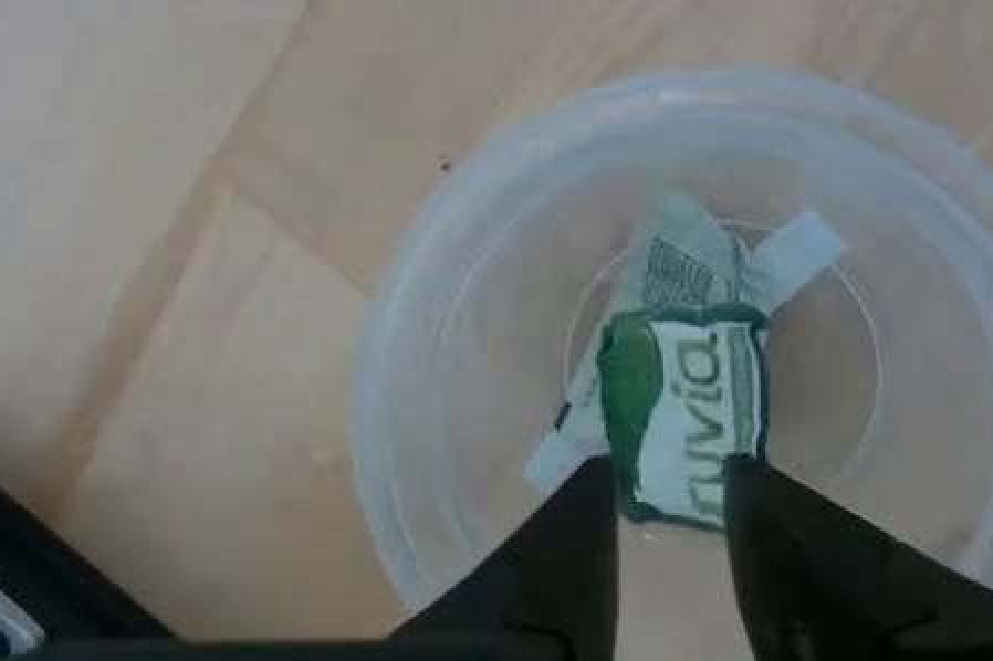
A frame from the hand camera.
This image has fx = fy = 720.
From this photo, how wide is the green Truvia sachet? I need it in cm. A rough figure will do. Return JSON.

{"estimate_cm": 3}

